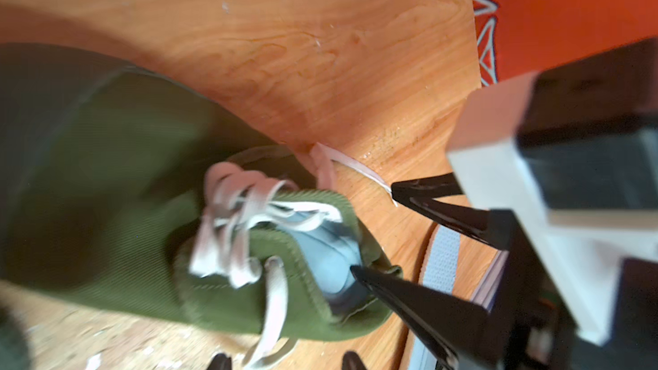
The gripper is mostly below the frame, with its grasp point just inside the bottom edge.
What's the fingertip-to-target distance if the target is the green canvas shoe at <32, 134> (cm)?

11.1

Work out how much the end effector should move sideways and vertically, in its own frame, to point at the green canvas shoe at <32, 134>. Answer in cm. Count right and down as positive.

(-8.5, -5.9)

